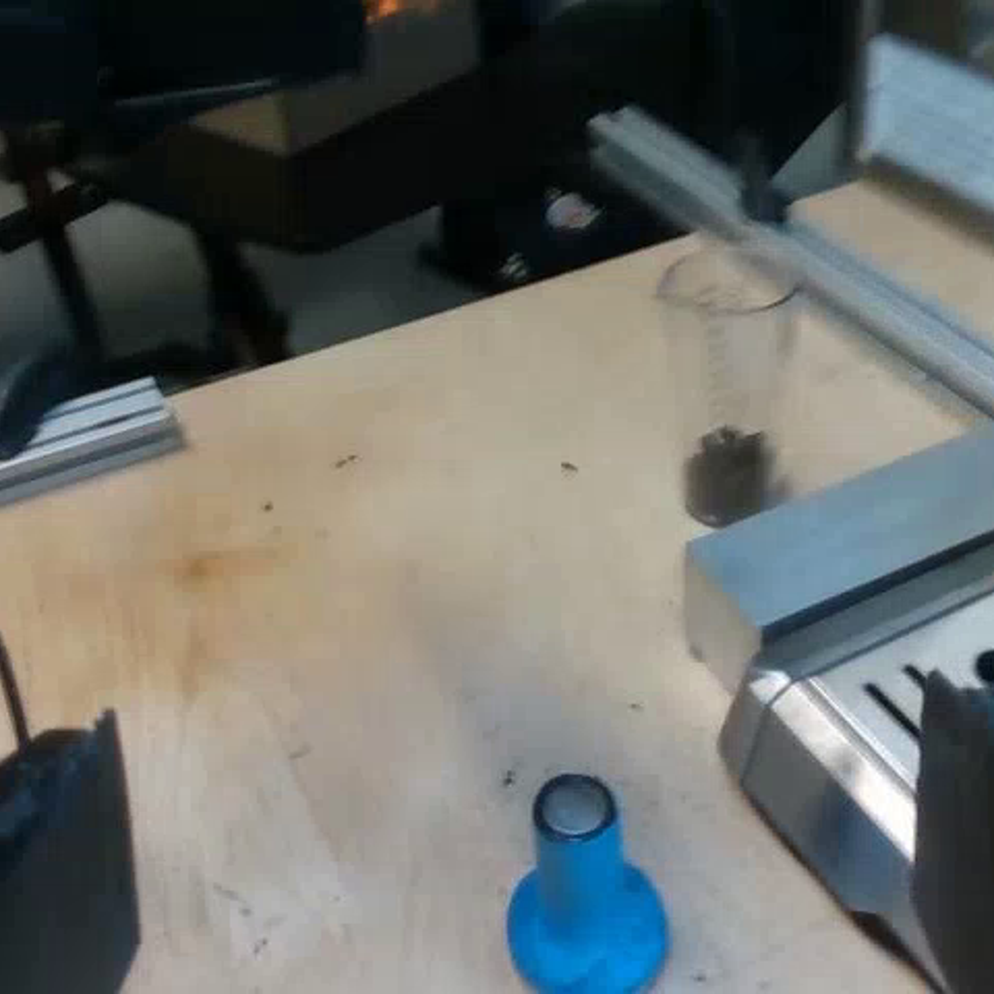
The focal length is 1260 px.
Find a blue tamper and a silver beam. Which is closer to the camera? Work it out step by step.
Blue tamper: pixel (582, 901), depth ≈ 36.6 cm
Silver beam: pixel (868, 529), depth ≈ 46.2 cm
Comparison: 36.6 < 46.2
Closer: blue tamper
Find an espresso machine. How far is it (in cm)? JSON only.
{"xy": [868, 767], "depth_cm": 37.5}
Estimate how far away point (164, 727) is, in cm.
48.5
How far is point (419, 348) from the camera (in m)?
0.676
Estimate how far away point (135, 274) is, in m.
2.057
